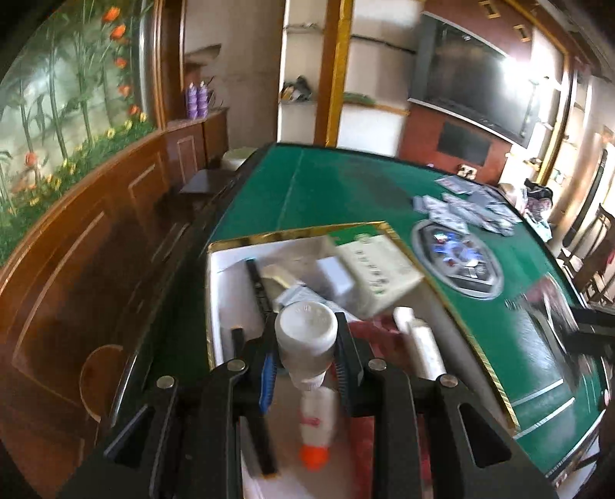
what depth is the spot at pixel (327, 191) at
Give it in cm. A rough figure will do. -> 44 centimeters
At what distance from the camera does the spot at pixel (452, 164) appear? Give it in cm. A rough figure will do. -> 153 centimeters
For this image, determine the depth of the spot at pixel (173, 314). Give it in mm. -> 223 millimeters
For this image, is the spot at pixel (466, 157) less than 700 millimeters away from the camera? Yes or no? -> no
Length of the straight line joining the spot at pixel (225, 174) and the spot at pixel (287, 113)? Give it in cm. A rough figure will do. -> 64 centimeters
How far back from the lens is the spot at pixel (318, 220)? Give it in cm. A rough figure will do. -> 37 centimeters
